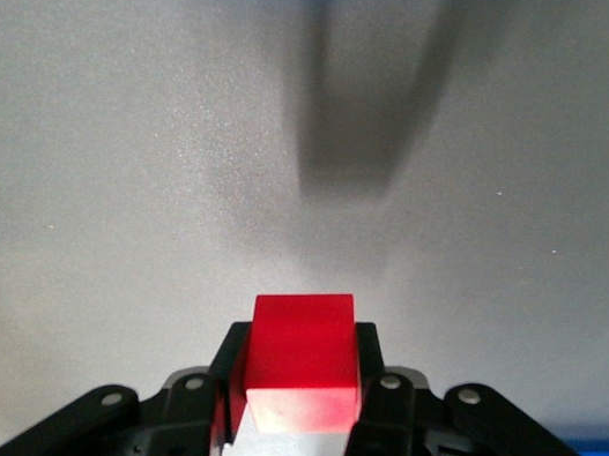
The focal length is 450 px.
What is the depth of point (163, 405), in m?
0.114
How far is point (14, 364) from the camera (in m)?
0.314
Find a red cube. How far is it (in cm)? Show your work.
Location: (301, 380)
Opposite edges: (302, 294), (302, 431)
Apparent size = 431 - 294 = 137 px
True size ~ 4.4 cm
Depth = focal length * true size / apparent size = 450 * 4.4 / 137 = 14.5 cm
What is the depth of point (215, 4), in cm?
13.7
